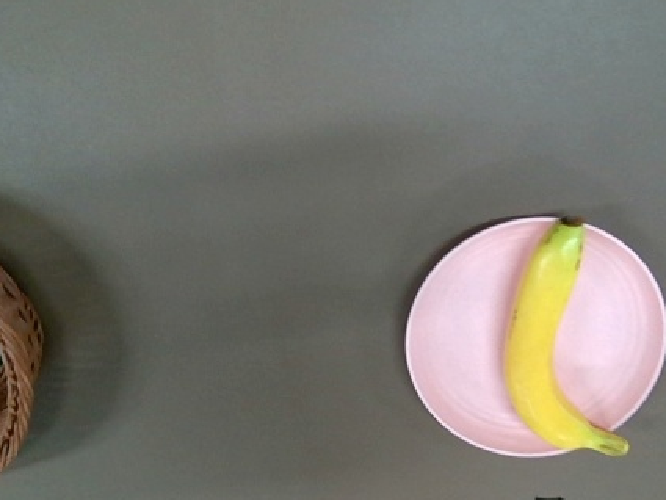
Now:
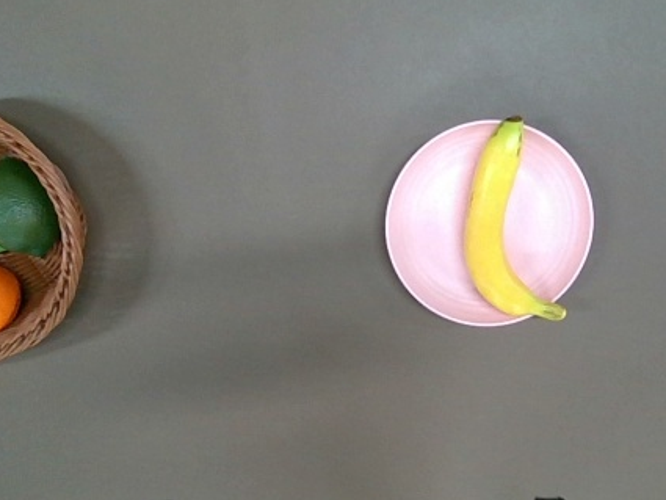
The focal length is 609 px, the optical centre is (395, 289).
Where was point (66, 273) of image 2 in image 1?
[14, 408]
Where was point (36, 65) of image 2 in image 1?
out of view
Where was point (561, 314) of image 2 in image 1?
[622, 448]
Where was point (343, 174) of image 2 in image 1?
[354, 274]
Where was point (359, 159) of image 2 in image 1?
[373, 255]
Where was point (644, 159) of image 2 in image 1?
out of view
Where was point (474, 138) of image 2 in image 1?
[518, 234]
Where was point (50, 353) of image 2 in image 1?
[12, 471]
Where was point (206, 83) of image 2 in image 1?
[178, 165]
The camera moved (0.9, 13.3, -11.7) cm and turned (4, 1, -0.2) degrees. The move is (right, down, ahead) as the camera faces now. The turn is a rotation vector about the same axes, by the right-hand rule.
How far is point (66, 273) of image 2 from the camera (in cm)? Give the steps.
Same point in image 1: (14, 408)
Lens distortion: small
Corrected for the turn = (14, 408) rotated by (-4, -1, 0.2) degrees = (-8, 453)
Disparity in y = 453 - 273 = 180 px
Pixels from centre = 453 - 289 = 164 px
Depth = (focal length * move down - pixels from centre * move ahead) / disparity = (609 * 13.3 - 164 * (-11.7)) / 180 = (8099.7 - (-1918.8)) / 180 = 10018.5 / 180 = 55.7 cm
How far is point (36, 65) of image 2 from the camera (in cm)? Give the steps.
Same point in image 1: out of view, so can't triangulate
Depth by eye: about 57.3 cm
